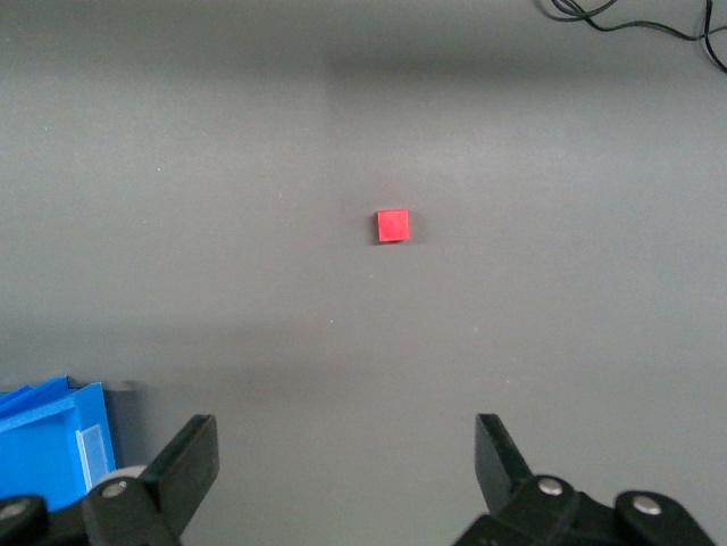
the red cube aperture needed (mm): 35
